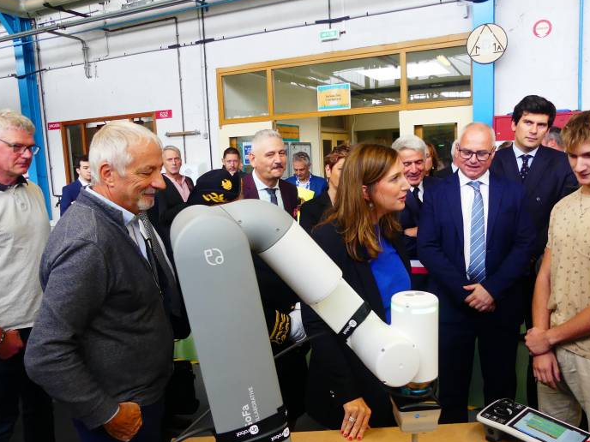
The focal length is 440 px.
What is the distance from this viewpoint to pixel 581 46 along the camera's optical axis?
154 inches

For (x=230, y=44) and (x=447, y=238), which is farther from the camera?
(x=230, y=44)

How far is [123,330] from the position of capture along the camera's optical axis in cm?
112

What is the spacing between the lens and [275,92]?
17.8 feet

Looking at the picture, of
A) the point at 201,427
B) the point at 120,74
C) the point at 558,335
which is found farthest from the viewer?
the point at 120,74

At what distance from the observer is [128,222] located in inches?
45.7

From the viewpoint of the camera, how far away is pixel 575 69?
398 cm

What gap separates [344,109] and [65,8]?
3.85 m

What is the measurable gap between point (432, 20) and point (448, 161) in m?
1.54

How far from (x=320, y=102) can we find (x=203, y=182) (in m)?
4.16

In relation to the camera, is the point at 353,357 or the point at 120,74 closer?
the point at 353,357

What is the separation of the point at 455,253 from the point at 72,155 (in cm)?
653

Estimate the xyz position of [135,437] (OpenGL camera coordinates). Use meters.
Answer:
(-0.42, -0.58, -1.17)

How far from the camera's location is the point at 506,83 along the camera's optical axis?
167 inches

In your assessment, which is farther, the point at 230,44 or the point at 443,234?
the point at 230,44

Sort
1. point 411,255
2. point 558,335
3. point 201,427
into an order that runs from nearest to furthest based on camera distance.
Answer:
point 201,427
point 558,335
point 411,255

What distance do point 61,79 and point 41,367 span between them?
679 cm

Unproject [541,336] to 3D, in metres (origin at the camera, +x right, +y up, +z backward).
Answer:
(0.86, -0.40, -1.51)

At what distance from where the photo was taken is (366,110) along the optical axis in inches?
195

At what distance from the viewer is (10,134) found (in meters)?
1.61

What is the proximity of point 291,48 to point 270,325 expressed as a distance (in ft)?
14.6

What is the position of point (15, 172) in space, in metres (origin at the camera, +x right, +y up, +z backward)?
(-1.05, 0.18, -1.64)

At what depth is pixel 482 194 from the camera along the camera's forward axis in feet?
6.27
